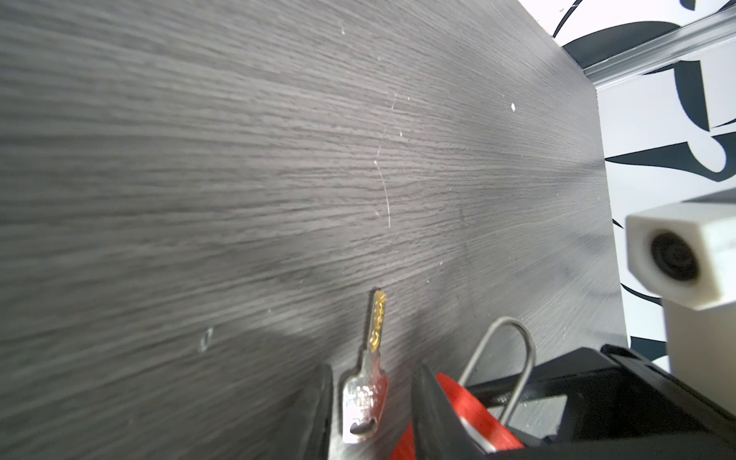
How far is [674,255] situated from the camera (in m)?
0.110

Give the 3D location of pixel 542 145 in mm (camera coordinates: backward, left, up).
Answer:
(-280, -179, 81)

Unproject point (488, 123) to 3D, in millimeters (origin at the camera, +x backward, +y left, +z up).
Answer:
(-202, -89, 74)

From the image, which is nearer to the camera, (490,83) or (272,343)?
(272,343)

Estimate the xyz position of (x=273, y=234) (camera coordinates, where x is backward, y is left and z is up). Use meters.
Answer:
(-0.093, 0.032, -0.001)

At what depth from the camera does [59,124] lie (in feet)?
0.206

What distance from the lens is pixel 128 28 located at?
7.2 centimetres

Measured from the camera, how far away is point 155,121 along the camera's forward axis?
74 mm

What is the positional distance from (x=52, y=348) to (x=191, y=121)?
2.33 inches

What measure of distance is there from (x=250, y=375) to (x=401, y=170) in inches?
3.97

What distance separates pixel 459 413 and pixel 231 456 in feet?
0.269

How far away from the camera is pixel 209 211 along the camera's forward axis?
0.081 m

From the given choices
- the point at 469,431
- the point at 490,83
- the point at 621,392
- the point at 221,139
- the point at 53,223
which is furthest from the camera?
the point at 490,83

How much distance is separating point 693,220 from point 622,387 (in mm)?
78

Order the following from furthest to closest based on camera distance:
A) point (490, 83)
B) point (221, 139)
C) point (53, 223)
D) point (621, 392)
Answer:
point (490, 83) > point (621, 392) > point (221, 139) > point (53, 223)

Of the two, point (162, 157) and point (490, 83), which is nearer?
point (162, 157)

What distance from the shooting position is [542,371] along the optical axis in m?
0.136

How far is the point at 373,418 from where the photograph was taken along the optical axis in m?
0.113

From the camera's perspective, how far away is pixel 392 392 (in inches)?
4.79

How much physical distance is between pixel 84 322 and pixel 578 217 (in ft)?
1.424

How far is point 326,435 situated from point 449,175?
0.133m

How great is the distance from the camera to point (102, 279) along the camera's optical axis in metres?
0.066

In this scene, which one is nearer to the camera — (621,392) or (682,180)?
(621,392)
